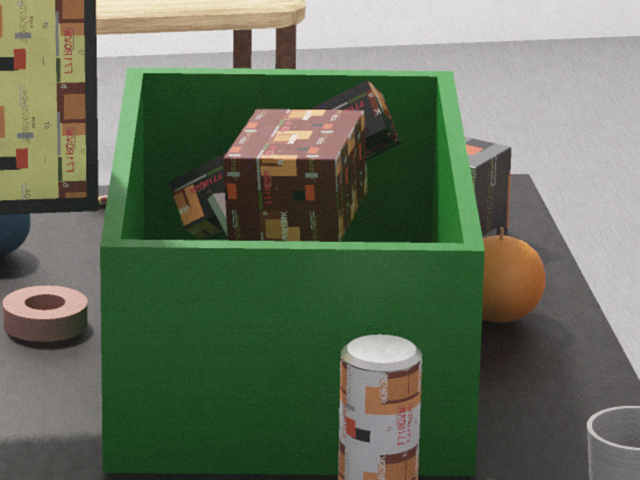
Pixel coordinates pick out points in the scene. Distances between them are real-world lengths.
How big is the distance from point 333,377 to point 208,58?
3138mm

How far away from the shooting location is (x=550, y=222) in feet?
8.090

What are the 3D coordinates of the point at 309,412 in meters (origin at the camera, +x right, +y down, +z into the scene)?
(-0.007, 0.119, 1.995)

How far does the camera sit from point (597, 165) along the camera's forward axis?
462.1 cm

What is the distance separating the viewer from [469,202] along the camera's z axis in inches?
80.13

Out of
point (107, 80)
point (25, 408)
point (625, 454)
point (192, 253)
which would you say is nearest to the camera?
point (625, 454)

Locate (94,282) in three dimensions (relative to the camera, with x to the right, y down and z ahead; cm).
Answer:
(-18.2, 3.4, 232.6)

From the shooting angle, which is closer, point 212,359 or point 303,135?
point 212,359

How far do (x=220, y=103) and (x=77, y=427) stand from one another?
1.124 feet

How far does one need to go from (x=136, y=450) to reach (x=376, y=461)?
0.661 feet

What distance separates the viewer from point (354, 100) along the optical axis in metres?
2.228

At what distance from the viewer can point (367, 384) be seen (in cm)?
186.9

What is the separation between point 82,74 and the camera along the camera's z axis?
2.079m

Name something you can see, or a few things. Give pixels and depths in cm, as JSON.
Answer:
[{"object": "box", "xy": [295, 175], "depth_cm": 208.8}]

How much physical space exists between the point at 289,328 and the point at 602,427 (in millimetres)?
236

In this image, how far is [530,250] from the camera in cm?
224.8

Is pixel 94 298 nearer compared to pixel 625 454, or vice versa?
pixel 625 454

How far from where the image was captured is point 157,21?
3.813 meters
